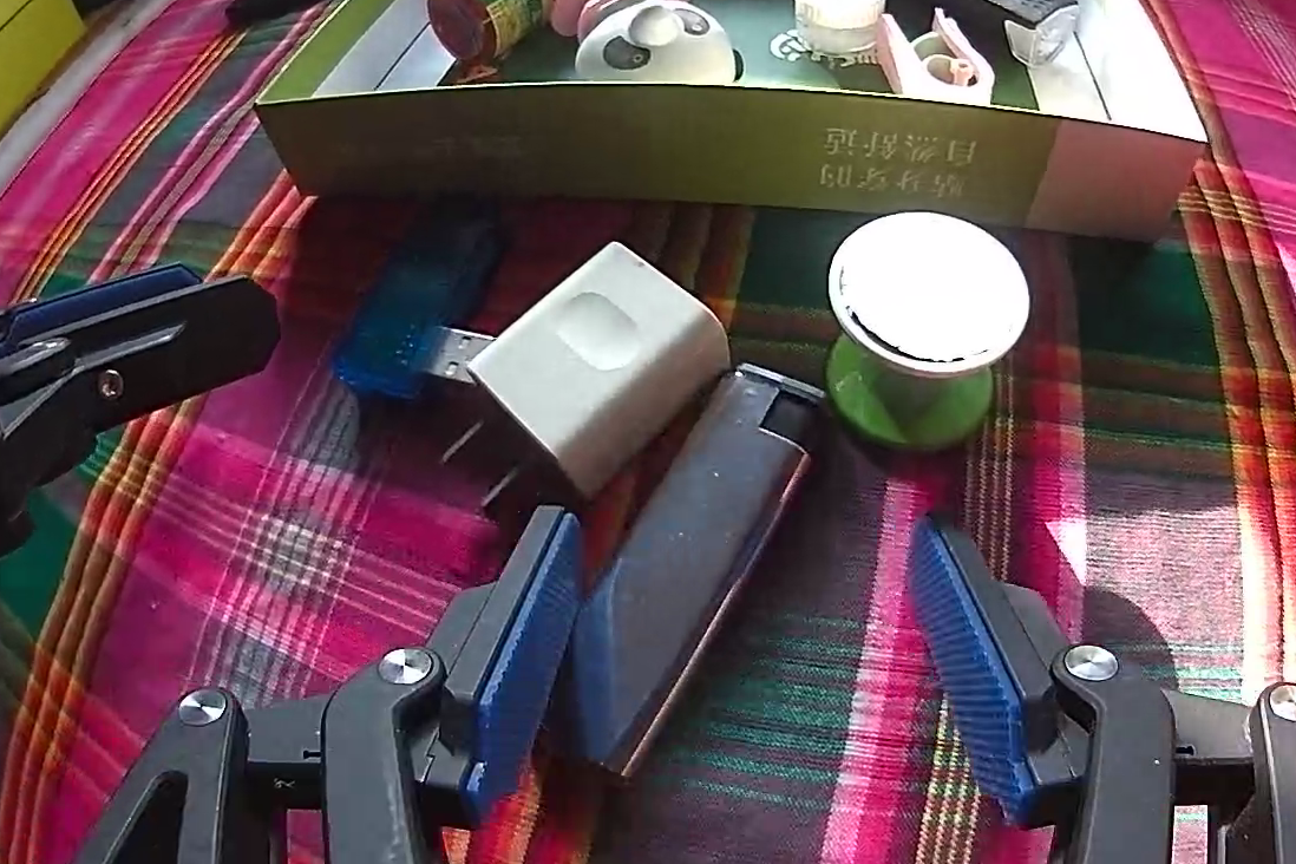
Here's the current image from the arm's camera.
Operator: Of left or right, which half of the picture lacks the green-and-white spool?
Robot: left
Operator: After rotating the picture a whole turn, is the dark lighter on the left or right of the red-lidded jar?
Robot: right
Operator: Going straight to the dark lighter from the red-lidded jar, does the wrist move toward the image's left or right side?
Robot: right
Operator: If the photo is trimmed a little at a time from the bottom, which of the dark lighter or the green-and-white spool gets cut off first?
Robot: the dark lighter
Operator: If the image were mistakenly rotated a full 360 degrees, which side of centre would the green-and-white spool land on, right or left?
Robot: right
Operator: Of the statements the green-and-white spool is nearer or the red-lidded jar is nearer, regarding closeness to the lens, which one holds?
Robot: the green-and-white spool is nearer
